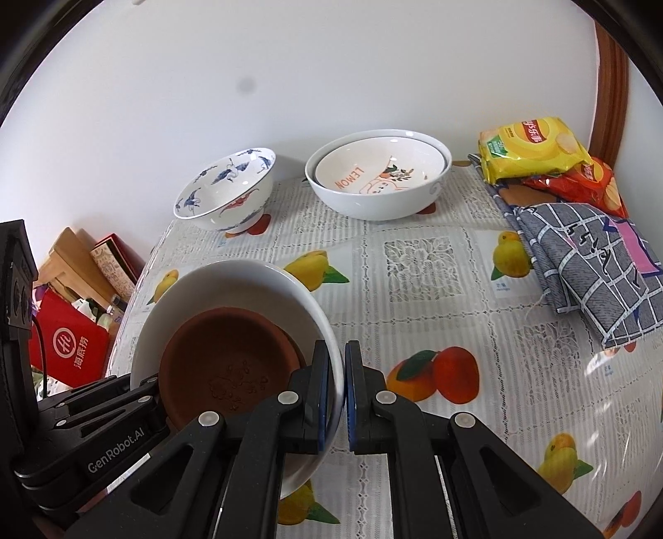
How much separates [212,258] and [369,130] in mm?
321

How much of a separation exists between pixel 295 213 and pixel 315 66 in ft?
0.806

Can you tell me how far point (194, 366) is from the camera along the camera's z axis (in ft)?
0.368

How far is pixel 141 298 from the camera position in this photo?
0.348 m

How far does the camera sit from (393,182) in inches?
13.72

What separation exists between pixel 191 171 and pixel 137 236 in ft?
1.042

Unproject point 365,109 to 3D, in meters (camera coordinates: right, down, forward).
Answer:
(0.046, -0.282, 0.346)

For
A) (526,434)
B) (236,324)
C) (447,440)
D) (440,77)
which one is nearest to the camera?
(447,440)

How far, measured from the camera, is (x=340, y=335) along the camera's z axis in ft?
0.795

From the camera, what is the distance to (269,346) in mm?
117

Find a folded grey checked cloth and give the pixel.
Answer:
[589,265]

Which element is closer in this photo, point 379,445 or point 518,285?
point 379,445

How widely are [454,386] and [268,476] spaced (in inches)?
7.51

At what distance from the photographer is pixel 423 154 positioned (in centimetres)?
32.7

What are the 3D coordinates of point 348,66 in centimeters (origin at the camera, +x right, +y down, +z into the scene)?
(1.7, -33.1, 28.8)

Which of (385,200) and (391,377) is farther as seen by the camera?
(385,200)

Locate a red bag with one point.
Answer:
[71,344]

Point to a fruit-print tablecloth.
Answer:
(423, 265)

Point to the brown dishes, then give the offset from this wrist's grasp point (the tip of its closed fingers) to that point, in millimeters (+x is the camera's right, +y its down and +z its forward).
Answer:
(224, 357), offset (-59, 2, -10)

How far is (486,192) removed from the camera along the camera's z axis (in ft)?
1.052

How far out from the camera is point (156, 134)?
1.152 ft
